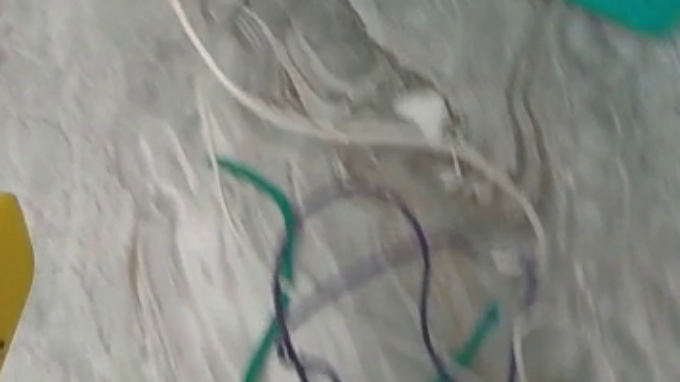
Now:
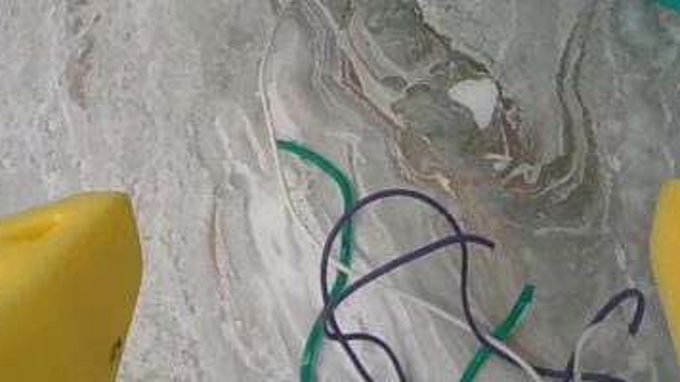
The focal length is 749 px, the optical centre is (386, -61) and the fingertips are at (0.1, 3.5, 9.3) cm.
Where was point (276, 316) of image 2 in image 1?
[205, 351]
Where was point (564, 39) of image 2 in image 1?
[511, 54]
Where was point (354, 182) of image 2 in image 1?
[294, 202]
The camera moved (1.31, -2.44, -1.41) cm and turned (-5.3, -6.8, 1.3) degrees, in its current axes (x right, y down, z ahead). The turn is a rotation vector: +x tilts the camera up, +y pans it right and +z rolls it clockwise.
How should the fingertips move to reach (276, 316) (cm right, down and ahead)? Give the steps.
Same point in image 1: (205, 351)
Lens distortion: small
With the camera's turn undone = (205, 351) rotated by (5.3, 6.8, -1.3) degrees = (311, 261)
Shift in y = 261 − 316 = -55 px
Pixels from centre = 261 − (-61) = 322 px
Depth = (focal length × move down − pixels from centre × move ahead) ÷ shift = (749 × (-2.44) − 322 × (-1.41)) ÷ (-55) = (-1827.56 − (-454.02)) ÷ (-55) = -1373.54 ÷ (-55) = 25.0 cm
Right of the camera = (x − centre x) × depth ÷ focal length = (276 − 386) × 25.0 ÷ 749 = -3.7 cm
Down from the camera = (y − centre y) × depth ÷ focal length = (316 − (-61)) × 25.0 ÷ 749 = 12.6 cm
Offset = (right, down, depth) − fingertips = (-3.7, 12.6, 25.0) − (0.1, 3.5, 9.3) = (-3.8, 9.1, 15.7) cm
Is that point where the fingertips would close? no
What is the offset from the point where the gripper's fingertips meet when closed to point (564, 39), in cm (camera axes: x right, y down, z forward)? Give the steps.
Same point in image 1: (511, 54)
Lens distortion: small
With the camera's turn undone = (511, 54) rotated by (5.3, 6.8, -1.3) degrees = (605, -18)
Shift in y = -18 − 39 = -57 px
Pixels from centre = -18 − (-61) = 43 px
Depth = (focal length × move down − pixels from centre × move ahead) ÷ shift = (749 × (-2.44) − 43 × (-1.41)) ÷ (-57) = (-1827.56 − (-60.63)) ÷ (-57) = -1766.93 ÷ (-57) = 31.0 cm
Right of the camera = (x − centre x) × depth ÷ focal length = (564 − 386) × 31.0 ÷ 749 = 7.4 cm
Down from the camera = (y − centre y) × depth ÷ focal length = (39 − (-61)) × 31.0 ÷ 749 = 4.1 cm
Offset = (right, down, depth) − fingertips = (7.4, 4.1, 31.0) − (0.1, 3.5, 9.3) = (7.3, 0.6, 21.7) cm
Is that point where the fingertips would close? no
